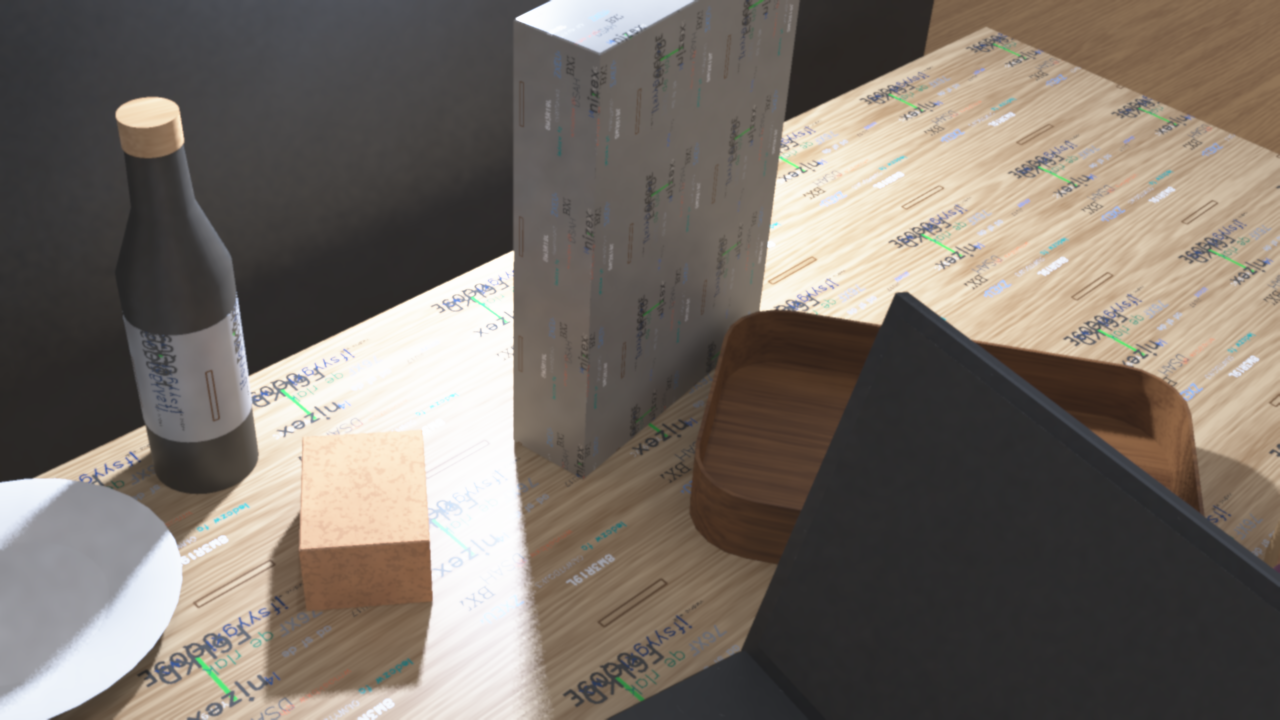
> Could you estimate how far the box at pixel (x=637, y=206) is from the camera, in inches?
The box at pixel (x=637, y=206) sits about 31.7 in away.
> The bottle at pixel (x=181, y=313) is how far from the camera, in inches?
That's 30.8 in.
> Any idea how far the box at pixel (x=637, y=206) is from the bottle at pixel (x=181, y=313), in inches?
They're about 9.7 in apart.
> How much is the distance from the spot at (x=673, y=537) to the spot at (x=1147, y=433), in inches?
12.5 in or so.
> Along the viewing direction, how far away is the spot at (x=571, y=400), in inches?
About 33.7 in.
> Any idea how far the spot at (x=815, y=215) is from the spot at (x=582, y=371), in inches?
It comes to 13.8 in.
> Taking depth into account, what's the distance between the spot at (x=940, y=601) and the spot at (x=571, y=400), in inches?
Best guess: 10.5 in.
